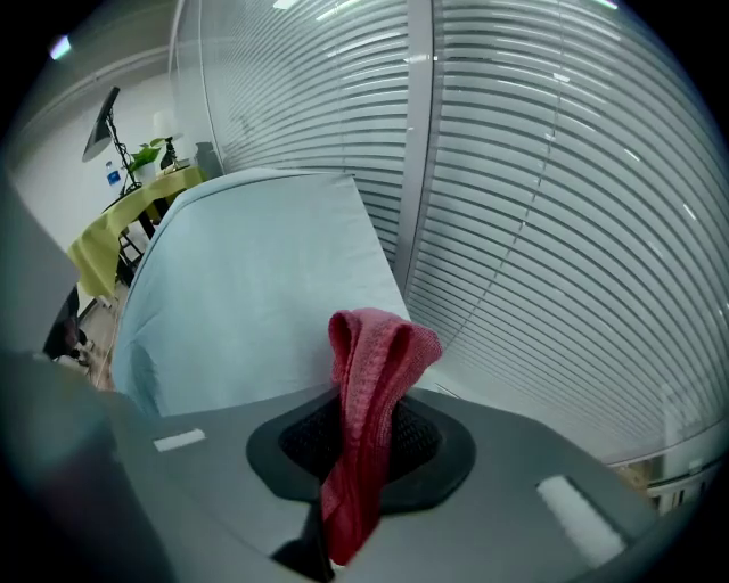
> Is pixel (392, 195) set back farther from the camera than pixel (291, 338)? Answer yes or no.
yes
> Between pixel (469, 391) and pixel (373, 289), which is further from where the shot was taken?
pixel (469, 391)
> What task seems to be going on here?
Picking up or moving a cloth
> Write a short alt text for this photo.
A gripper holds a folded pinkish-red cloth in front of a surface draped in pale blue, with window blinds behind it.
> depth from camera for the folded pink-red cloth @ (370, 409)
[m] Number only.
0.069
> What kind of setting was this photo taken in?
It is an indoor room with glass panels covered by horizontal blinds and a table with a yellow-green tablecloth in the background.
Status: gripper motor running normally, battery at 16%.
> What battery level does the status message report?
The status message reports a battery level of 16%.
